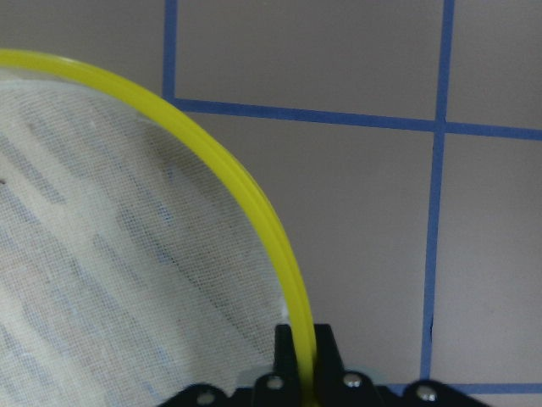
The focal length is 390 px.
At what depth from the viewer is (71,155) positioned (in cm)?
16.0

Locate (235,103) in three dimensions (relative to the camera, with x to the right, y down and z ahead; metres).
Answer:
(-0.033, -0.081, 0.325)

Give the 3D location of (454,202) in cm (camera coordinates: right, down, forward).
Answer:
(15.9, 0.1, 35.0)

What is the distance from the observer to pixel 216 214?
6.17 inches

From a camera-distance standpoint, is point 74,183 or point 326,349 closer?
point 326,349

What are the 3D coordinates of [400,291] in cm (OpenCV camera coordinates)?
(11.0, 8.0, 34.9)

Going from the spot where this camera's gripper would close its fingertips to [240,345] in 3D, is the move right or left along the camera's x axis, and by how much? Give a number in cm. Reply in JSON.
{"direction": "left", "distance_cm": 2.5}

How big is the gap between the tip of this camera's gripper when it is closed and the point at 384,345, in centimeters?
22.0

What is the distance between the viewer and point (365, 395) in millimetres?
106

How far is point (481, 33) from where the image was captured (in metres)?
0.345

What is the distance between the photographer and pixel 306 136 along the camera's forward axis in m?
0.332

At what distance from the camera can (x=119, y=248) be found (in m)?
0.165

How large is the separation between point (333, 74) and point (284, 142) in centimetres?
7.1

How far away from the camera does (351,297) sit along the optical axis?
0.343m

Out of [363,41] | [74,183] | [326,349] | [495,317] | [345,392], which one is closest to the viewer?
[345,392]

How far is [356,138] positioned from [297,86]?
0.067 m

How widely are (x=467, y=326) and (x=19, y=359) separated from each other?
13.68 inches

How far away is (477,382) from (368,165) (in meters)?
0.227

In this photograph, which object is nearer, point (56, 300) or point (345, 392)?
point (345, 392)

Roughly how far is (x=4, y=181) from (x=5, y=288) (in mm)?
45

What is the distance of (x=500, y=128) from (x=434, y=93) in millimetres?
70

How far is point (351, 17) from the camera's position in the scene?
0.332 m

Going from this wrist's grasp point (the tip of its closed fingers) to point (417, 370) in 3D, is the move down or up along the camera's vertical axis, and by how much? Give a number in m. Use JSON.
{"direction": "down", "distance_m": 0.094}

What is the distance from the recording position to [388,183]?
0.342m

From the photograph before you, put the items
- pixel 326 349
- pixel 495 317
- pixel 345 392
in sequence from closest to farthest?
pixel 345 392 → pixel 326 349 → pixel 495 317

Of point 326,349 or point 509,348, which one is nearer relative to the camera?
point 326,349

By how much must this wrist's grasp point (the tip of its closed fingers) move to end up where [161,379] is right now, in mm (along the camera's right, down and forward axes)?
(-60, 16, 6)
